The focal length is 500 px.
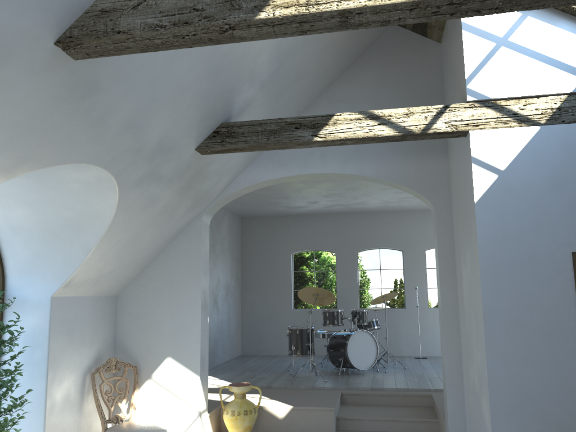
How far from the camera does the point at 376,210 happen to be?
10.2 meters

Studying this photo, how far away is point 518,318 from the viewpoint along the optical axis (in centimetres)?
377

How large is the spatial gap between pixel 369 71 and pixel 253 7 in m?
3.45

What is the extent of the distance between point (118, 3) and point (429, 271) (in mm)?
8855

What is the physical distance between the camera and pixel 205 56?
3.56 metres

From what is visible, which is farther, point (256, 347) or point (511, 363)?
point (256, 347)

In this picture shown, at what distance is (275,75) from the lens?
4.52 m

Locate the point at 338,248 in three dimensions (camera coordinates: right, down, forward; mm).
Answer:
(1062, 683, 10527)

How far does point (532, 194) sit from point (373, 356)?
4.82m

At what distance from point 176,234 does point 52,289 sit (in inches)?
58.4

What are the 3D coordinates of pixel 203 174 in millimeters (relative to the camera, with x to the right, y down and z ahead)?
(-847, -419, 4989)

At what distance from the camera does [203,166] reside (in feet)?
16.0

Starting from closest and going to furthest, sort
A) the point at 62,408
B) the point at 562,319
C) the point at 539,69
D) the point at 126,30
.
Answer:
the point at 126,30 → the point at 562,319 → the point at 539,69 → the point at 62,408

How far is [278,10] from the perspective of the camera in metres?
2.34

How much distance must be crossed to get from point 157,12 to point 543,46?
3149 mm

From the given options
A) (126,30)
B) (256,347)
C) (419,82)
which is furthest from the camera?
(256,347)

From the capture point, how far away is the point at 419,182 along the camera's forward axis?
5.31 meters

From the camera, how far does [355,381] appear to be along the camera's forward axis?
7.27 metres

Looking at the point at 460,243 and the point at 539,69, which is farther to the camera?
the point at 460,243

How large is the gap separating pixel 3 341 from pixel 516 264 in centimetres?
408

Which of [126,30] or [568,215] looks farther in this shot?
[568,215]

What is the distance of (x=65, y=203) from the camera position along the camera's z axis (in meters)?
4.27

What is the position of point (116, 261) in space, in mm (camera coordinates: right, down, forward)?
(-1738, 459, 5061)
